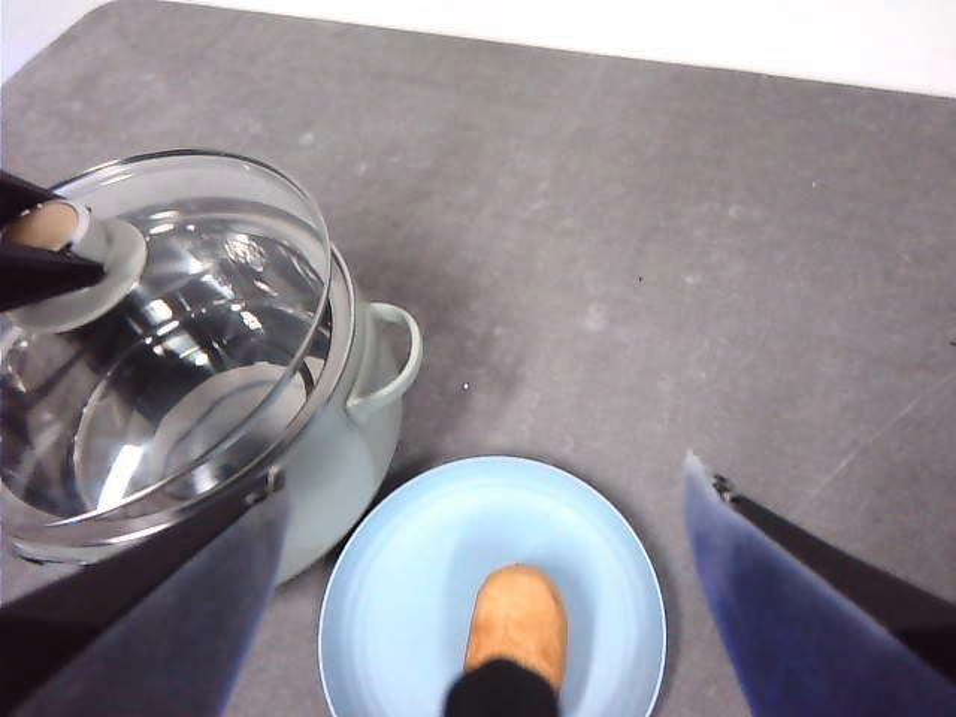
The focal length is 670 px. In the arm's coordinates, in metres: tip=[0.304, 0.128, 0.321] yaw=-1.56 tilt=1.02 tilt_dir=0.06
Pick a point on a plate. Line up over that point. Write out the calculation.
Plate: at (402, 599)
Going straight down, the gripper lands at: (515, 657)
Gap right in the picture: about -0.074 m
Gap up in the picture: about 0.073 m
Picture right, in the arm's axes = (cos(yaw), sin(yaw)) = (cos(-1.56), sin(-1.56)) = (0.011, -1.000)
Picture up, in the arm's axes = (-sin(yaw), cos(yaw)) = (1.000, 0.011)
Move = gap right * picture right + gap up * picture up = -0.074 * (0.011, -1.000) + 0.073 * (1.000, 0.011) = (0.072, 0.075) m
Goal = tip + move = (0.304, 0.128) + (0.072, 0.075) = (0.376, 0.203) m
Distance to move = sqrt(0.072^2 + 0.075^2) = 0.104 m
Already lined up (within 0.02 m)? 0.104 >= 0.02, so no
